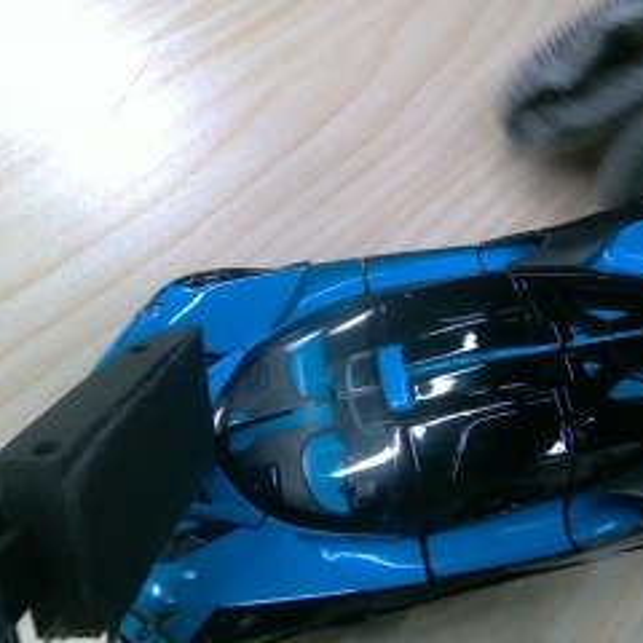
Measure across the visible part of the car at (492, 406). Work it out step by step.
Physical size ≈ 6.3 cm
Edges: (462, 247), (525, 573)
Size in the image = √((525 - 462)² + (573 - 247)²) = 332 px
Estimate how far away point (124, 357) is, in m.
0.079
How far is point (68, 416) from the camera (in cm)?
6.5
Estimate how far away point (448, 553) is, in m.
0.092
